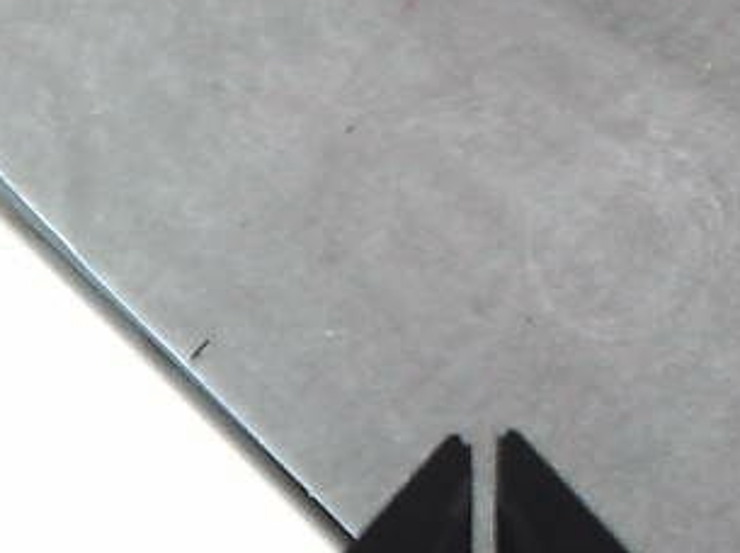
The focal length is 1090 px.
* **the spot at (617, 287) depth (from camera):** 12.8 in
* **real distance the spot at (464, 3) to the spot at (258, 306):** 4.9 in
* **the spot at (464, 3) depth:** 14.5 in
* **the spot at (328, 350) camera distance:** 14.2 in
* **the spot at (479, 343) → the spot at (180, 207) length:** 4.9 in
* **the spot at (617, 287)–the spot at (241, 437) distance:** 5.3 in
